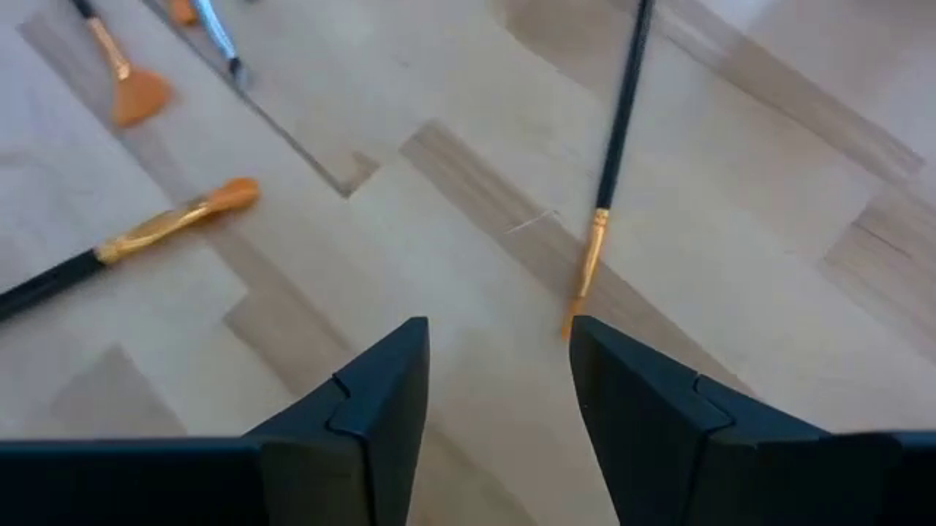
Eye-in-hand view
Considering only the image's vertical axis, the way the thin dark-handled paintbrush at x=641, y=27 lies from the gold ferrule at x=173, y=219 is up.
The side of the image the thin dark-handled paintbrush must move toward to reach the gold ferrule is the left.
